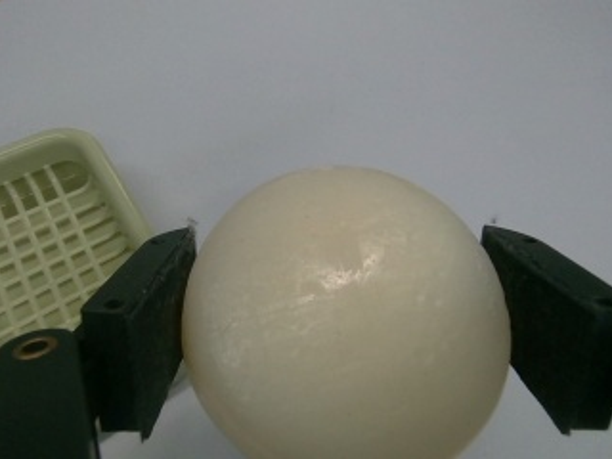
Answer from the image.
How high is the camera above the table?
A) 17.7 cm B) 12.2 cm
A
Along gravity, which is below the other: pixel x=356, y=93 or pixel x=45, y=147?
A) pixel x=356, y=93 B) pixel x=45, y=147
A
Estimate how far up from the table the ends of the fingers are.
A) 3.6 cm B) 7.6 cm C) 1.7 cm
B
